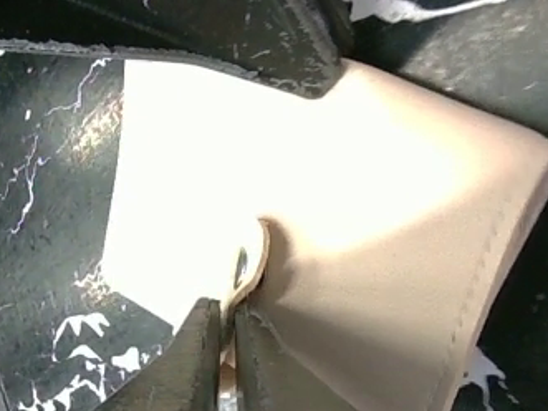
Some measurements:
Prompt: depth of the spot at (225, 340)
Response: approximately 11.3 cm

Prompt: depth of the spot at (163, 133)
Response: approximately 16.5 cm

Prompt: depth of the spot at (151, 269)
Response: approximately 17.2 cm

Prompt: depth of the spot at (136, 237)
Response: approximately 17.5 cm

Prompt: depth of the spot at (35, 337)
Response: approximately 23.9 cm

Prompt: depth of the spot at (85, 287)
Response: approximately 21.5 cm

Prompt: Camera distance of the spot at (471, 173)?
Response: approximately 11.9 cm

